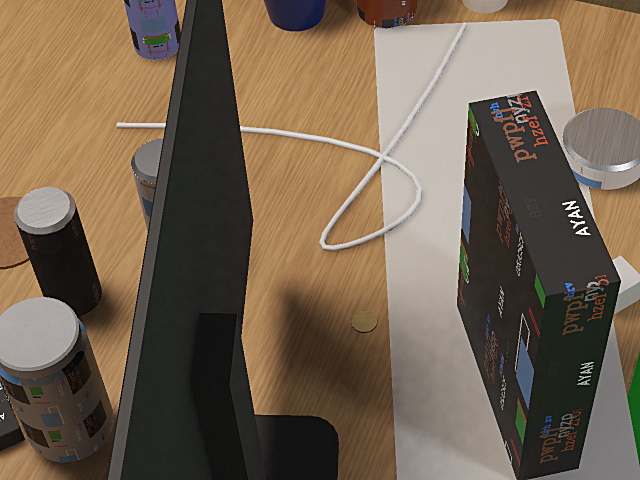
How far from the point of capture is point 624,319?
1164 millimetres

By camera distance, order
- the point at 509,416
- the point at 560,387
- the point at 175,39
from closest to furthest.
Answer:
1. the point at 560,387
2. the point at 509,416
3. the point at 175,39

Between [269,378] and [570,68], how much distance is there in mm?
488

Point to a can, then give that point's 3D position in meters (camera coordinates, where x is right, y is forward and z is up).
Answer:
(58,248), at (-0.226, 1.110, -0.007)

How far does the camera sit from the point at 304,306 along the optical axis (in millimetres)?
1190

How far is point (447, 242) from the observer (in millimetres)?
1228

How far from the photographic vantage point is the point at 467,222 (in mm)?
1063

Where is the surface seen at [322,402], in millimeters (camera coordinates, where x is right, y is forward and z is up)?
(2, 1126, -142)

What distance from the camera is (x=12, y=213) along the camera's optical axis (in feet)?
4.174

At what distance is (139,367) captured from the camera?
0.668 metres

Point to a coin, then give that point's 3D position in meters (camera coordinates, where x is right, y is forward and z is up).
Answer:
(364,321), at (0.041, 1.174, -0.074)

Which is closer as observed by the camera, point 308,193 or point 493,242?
point 493,242

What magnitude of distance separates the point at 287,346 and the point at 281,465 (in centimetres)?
12.6

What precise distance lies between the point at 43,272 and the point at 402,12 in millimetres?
505

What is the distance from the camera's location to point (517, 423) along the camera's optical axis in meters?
1.023

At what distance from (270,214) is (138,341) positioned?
23.22 inches

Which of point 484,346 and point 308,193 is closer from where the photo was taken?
point 484,346

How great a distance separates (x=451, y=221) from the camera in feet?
4.079

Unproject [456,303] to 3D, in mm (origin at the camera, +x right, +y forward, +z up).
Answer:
(126, 1183, -58)
